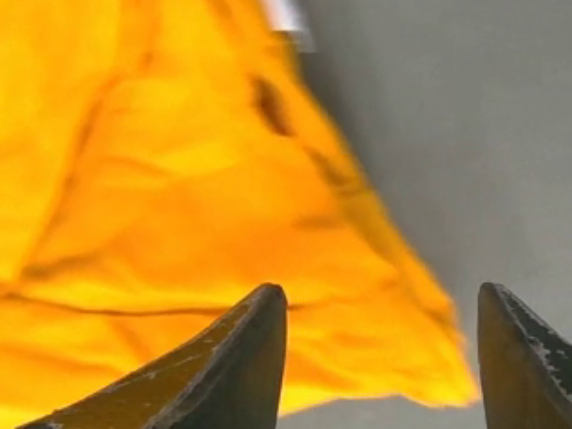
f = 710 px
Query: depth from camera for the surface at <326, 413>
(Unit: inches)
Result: 9.9
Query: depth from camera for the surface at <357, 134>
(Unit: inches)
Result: 8.9
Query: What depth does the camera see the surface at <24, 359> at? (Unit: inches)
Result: 9.3
